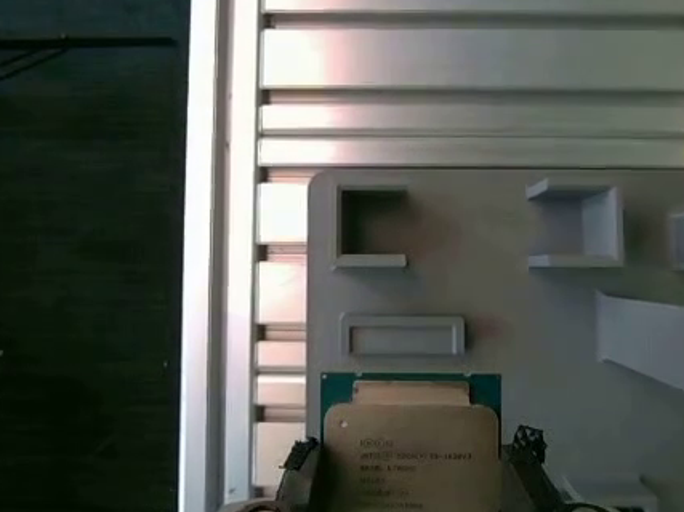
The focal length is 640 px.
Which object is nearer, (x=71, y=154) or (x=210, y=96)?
(x=210, y=96)

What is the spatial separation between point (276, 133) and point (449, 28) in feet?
0.34

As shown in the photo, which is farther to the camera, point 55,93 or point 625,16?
point 55,93

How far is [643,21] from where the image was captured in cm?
30.9

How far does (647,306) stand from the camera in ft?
0.82

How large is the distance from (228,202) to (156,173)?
0.91m

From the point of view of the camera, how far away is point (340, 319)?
0.30 metres

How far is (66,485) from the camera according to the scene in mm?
1189

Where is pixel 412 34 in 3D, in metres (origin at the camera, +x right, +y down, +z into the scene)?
(0.036, -0.113, 0.317)

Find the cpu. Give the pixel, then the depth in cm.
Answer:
[410,476], 15.7 cm

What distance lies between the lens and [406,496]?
0.16 meters

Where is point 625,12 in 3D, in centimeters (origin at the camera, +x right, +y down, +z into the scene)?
(14.5, -12.5, 30.9)

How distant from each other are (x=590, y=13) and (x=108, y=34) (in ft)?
3.58

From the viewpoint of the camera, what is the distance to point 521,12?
31.3 cm

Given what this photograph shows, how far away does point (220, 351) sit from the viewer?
0.33m

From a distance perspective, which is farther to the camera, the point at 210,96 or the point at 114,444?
the point at 114,444

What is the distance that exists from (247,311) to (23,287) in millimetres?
1036

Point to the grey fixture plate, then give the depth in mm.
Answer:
(503, 292), 307 mm

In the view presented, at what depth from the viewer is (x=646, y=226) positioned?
303mm
